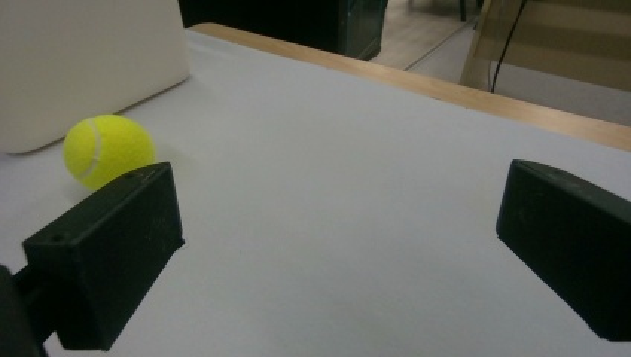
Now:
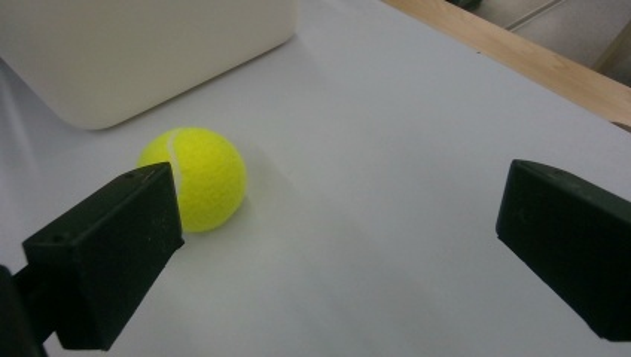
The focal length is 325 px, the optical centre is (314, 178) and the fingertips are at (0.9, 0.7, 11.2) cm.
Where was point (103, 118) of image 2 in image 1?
[28, 141]
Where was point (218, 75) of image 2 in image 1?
[128, 106]
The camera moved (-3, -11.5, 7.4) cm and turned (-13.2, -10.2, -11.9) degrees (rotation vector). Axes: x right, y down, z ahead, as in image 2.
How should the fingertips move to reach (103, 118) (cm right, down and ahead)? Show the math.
In image 1: (28, 141)
Lens distortion: small
Corrected for the turn = (28, 141) rotated by (13.2, 10.2, 11.9) degrees = (122, 21)
Disparity in y = 21 - 118 = -97 px
Pixels from centre = 21 - 178 = -157 px
Depth = (focal length · move down - pixels from centre · move ahead) / disparity = (325 · (-11.5) - (-157) · 7.4) / (-97) = (-3737.5 - (-1161.8)) / (-97) = -2575.7 / (-97) = 26.6 cm
Right of the camera ≈ -17.5 cm
Down from the camera ≈ -5.0 cm
Offset = (right, down, depth) - fingertips = (-17.5, -5.0, 26.6) - (0.9, 0.7, 11.2) = (-18.4, -5.7, 15.4) cm
Between the fingers? no
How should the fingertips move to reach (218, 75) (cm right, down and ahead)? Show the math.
In image 1: (128, 106)
Lens distortion: small
Corrected for the turn = (128, 106) rotated by (13.2, 10.2, 11.9) degrees = (211, -1)
Disparity in y = -1 - 75 = -76 px
Pixels from centre = -1 - 178 = -179 px
Depth = (focal length · move down - pixels from centre · move ahead) / disparity = (325 · (-11.5) - (-179) · 7.4) / (-76) = (-3737.5 - (-1324.6)) / (-76) = -2412.9 / (-76) = 31.7 cm
Right of the camera ≈ -9.5 cm
Down from the camera ≈ -10.2 cm
Offset = (right, down, depth) - fingertips = (-9.5, -10.2, 31.7) - (0.9, 0.7, 11.2) = (-10.4, -10.9, 20.5) cm
Between the fingers? no
